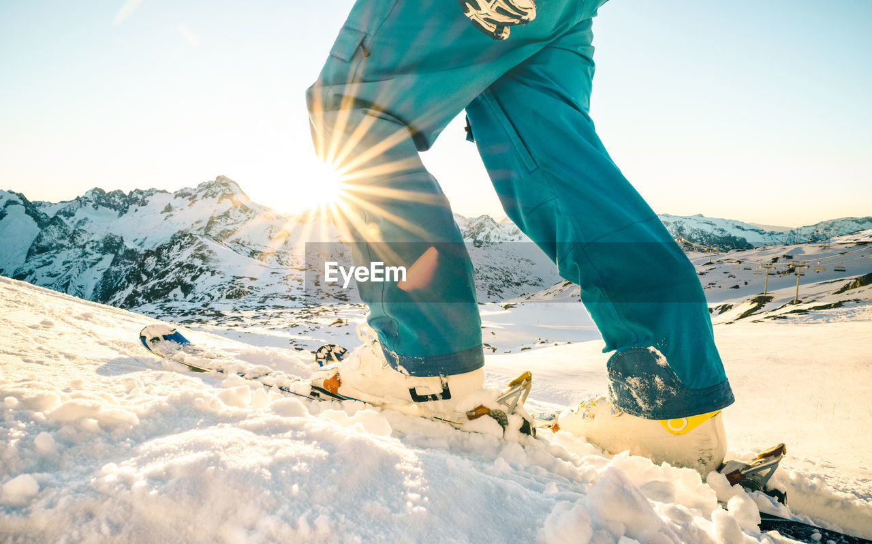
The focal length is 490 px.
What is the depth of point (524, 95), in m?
0.866
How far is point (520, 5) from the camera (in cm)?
77.6
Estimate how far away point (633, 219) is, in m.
0.782
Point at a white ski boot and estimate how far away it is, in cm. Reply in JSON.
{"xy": [648, 434], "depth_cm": 80.7}
